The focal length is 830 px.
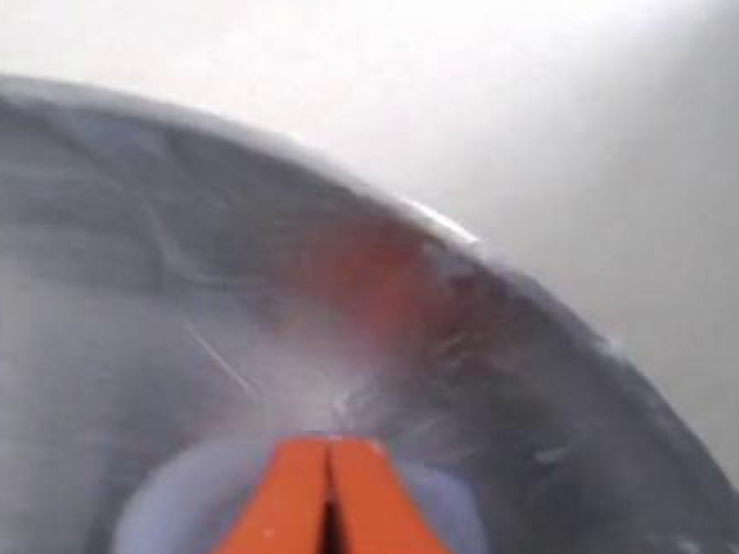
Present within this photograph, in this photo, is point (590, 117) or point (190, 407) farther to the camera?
point (590, 117)

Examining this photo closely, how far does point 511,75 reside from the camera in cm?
14.0

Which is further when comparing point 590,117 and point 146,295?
point 590,117

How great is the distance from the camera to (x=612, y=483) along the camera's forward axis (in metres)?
0.126

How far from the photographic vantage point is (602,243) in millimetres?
140

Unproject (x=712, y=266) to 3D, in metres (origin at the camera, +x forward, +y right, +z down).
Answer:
(0.144, 0.057, -0.002)

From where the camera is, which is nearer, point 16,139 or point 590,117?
point 16,139

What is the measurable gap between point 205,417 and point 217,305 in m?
0.017

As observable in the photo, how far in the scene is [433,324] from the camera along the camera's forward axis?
0.411 feet

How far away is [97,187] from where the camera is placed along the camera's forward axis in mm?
118

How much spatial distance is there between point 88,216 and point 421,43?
2.36 inches

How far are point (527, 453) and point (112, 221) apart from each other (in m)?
0.071

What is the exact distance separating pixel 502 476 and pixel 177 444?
0.049 meters

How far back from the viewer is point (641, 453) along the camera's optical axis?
0.413ft

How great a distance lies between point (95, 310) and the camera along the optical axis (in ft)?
0.393

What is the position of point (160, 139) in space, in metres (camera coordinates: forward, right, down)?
(0.118, -0.030, -0.020)

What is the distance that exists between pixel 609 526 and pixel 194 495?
62mm

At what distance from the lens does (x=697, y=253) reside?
0.143 meters

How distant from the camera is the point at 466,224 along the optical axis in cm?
13.5

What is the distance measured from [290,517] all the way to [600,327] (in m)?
0.068

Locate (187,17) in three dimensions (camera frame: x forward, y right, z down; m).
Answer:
(0.131, -0.029, -0.041)
